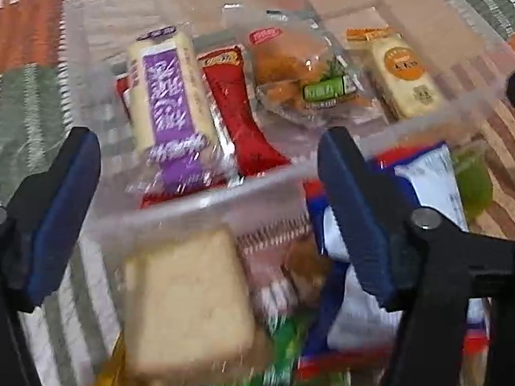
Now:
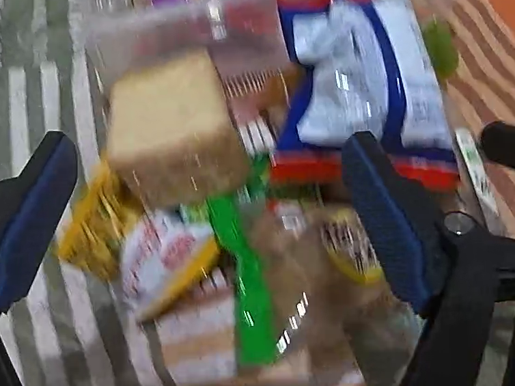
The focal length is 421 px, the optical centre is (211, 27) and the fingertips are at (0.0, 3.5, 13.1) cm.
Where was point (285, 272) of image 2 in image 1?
out of view
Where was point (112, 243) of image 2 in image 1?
out of view
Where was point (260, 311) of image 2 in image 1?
out of view
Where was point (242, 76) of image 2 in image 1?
[262, 229]
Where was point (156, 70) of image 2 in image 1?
[169, 245]
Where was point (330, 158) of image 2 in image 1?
[359, 353]
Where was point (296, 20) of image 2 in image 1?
[325, 210]
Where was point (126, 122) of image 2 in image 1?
[143, 320]
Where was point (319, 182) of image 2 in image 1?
[348, 368]
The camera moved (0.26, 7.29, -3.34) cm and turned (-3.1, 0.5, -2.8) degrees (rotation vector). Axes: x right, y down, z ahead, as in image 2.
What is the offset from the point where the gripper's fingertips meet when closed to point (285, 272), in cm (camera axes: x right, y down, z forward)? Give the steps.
In image 1: out of view, so can't triangulate
Depth by eye ≈ 13.1 cm
Right of the camera ≈ 2.7 cm
Down from the camera ≈ 8.8 cm
From the fingertips = (right, down, depth) - fingertips = (2.7, 8.8, 13.1) - (0.0, 3.5, 13.1) = (2.7, 5.3, 0.0) cm
Would closing now pinch that exact spot? no
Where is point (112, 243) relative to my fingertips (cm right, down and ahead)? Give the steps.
In image 1: out of view, so can't triangulate
Depth by eye ≈ 17.9 cm
Right of the camera ≈ -4.8 cm
Down from the camera ≈ 10.4 cm
From the fingertips = (right, down, depth) - fingertips = (-4.8, 10.4, 17.9) - (0.0, 3.5, 13.1) = (-4.8, 6.9, 4.8) cm
Would closing now pinch that exact spot? no
